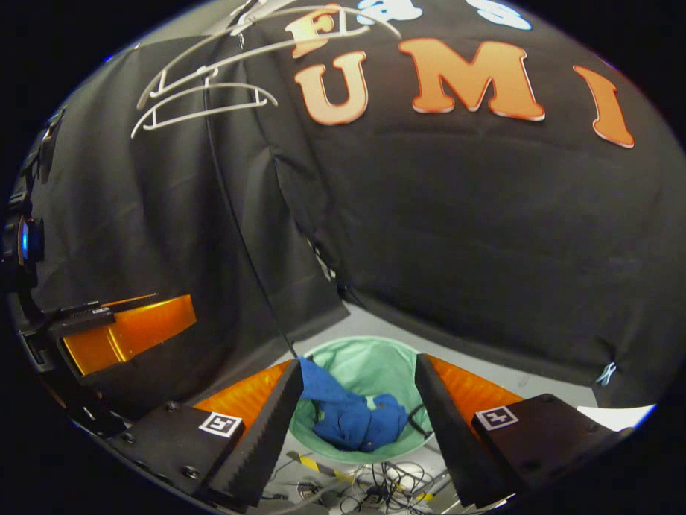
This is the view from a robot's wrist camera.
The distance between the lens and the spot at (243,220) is 96.6cm.
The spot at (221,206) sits 88.2cm from the camera.
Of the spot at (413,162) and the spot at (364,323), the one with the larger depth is the spot at (364,323).
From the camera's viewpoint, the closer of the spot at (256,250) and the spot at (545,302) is the spot at (545,302).
